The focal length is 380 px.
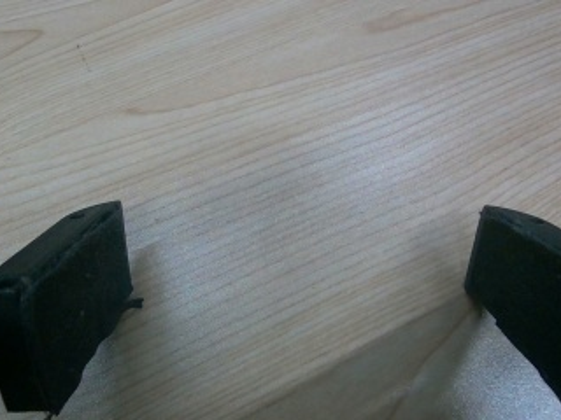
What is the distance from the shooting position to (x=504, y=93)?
13.2 cm

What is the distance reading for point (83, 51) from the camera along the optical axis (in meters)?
0.132

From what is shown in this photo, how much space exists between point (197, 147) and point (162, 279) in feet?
0.138

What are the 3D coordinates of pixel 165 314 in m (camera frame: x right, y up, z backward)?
(-0.030, -0.027, -0.096)

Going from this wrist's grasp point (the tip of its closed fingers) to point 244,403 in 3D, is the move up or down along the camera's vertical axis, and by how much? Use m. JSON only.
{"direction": "down", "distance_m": 0.037}

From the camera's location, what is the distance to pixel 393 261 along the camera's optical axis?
0.104m

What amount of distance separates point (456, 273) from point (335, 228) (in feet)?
0.110

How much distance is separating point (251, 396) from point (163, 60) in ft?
0.364

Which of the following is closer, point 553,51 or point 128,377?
point 128,377

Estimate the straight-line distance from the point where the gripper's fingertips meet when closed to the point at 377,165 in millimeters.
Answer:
33

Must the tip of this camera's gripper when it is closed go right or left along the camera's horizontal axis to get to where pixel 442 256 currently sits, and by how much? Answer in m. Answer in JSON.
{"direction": "right", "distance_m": 0.040}

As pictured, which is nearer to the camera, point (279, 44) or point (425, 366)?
point (425, 366)

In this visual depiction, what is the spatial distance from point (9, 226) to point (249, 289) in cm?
7.0

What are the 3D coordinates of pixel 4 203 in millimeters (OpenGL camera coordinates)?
(-80, 2, -106)

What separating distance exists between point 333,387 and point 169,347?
0.134ft

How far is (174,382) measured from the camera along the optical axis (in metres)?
0.089

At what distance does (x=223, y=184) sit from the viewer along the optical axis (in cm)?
11.3

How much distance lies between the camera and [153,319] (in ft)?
0.314

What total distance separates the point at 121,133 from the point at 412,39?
0.354ft

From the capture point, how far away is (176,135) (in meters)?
0.119

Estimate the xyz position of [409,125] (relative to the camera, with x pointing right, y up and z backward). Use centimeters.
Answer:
(4.1, 2.7, -12.4)

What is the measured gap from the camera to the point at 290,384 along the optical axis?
90 mm

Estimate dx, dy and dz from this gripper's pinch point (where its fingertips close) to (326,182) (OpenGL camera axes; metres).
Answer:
(0.009, 0.016, -0.001)

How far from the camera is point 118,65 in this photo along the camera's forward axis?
13.0 cm
